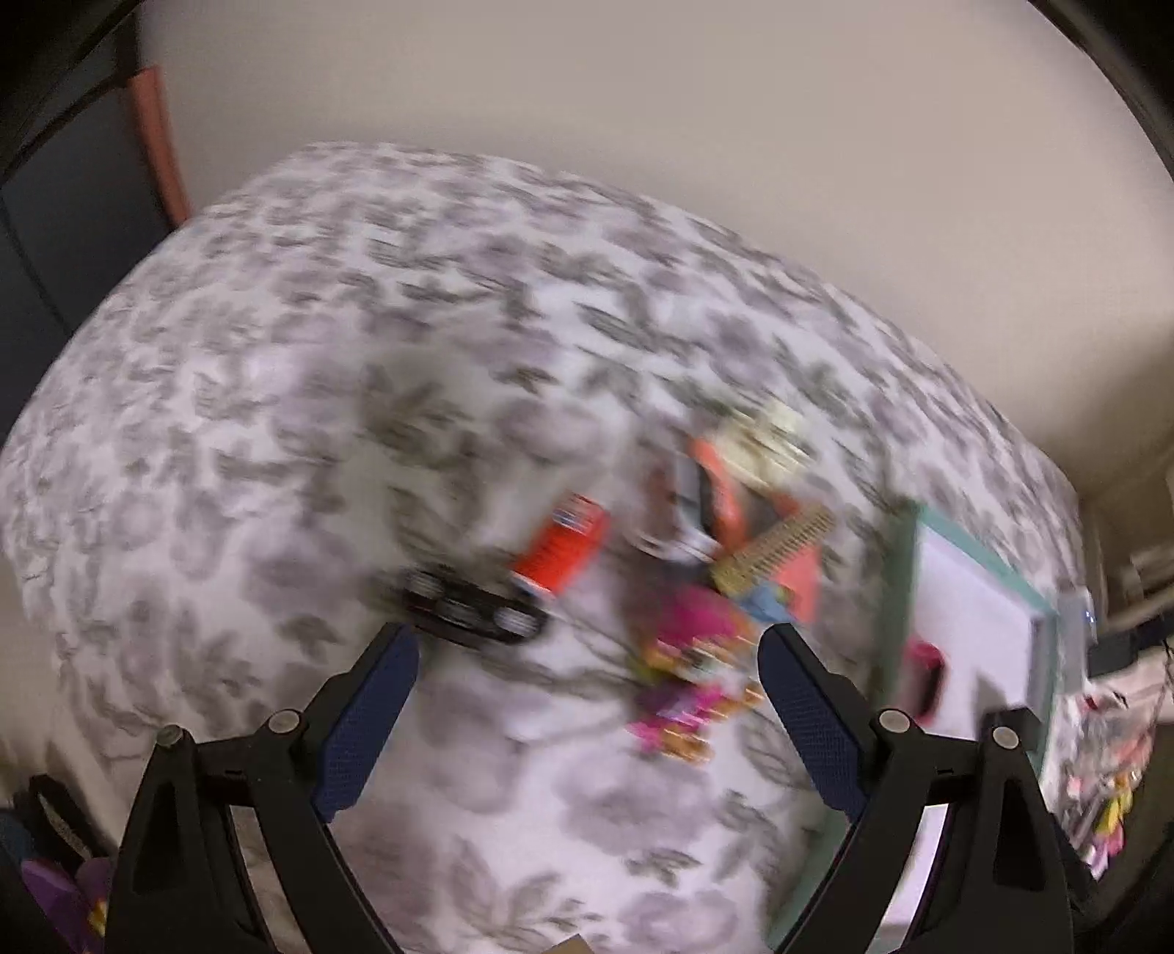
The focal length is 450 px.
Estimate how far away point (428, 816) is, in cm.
16.6
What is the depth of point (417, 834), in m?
0.161
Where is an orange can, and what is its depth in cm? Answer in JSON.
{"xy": [562, 547], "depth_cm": 21.3}
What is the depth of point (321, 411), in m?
0.247
